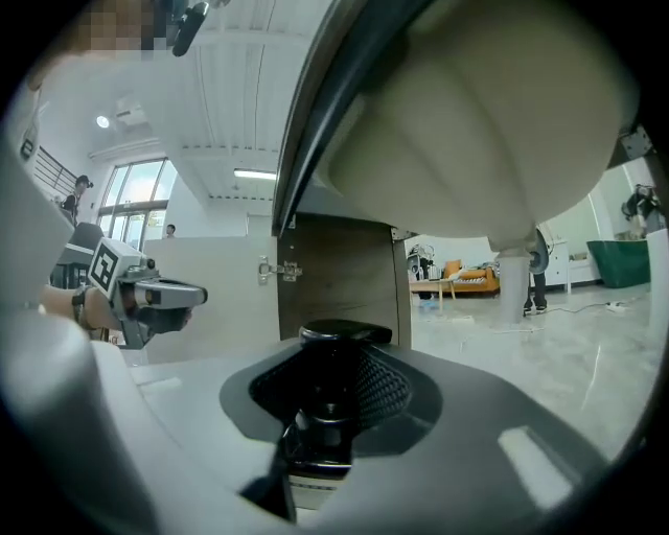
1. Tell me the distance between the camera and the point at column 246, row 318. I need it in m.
About 0.33 metres.
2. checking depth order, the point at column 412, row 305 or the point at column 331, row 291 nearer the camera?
I'd say the point at column 331, row 291.
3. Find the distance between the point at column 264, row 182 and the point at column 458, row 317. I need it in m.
Best guess: 4.52 metres.
